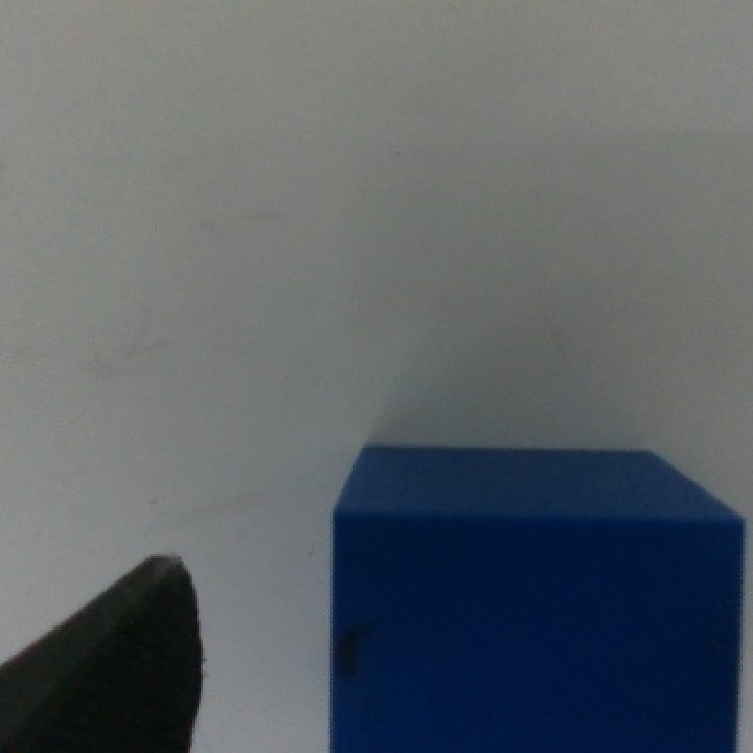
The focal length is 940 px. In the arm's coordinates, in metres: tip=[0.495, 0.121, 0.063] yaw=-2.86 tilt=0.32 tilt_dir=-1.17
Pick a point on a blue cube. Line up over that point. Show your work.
Blue cube: at (538, 597)
Going straight down, the gripper lands at: (488, 627)
Offset right in the picture: about 0.006 m
Offset up in the picture: about 0.005 m
Picture right, in the arm's axes = (cos(yaw), sin(yaw)) = (cos(-2.86), sin(-2.86)) = (-0.961, -0.278)
Picture up, in the arm's axes = (-sin(yaw), cos(yaw)) = (0.278, -0.961)
Move = offset right * picture right + offset up * picture up = 0.006 * (-0.961, -0.278) + 0.005 * (0.278, -0.961) = (-0.004, -0.006) m
Target = tip + move = (0.495, 0.121) + (-0.004, -0.006) = (0.491, 0.115) m
Distance to move = sqrt((-0.004)^2 + (-0.006)^2) = 0.007 m
Lined up already (within 0.02 m)? 0.007 < 0.02, so yes
